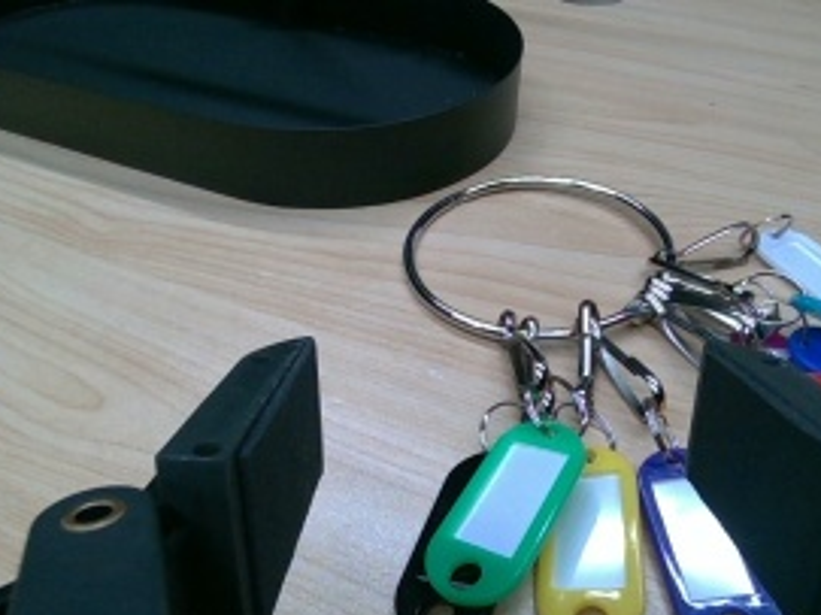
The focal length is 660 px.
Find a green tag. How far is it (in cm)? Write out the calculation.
Pixel: (492, 531)
Opposite edges: (464, 491), (547, 535)
Span in the image = √((547 - 464)² + (535 - 491)²) = 94 px
True span ≈ 2.0 cm
Depth = focal length × true span / span in the image = 660 × 2.0 / 94 = 14.0 cm
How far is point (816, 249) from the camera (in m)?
0.213
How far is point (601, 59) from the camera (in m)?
0.330
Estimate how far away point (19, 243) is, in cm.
21.5
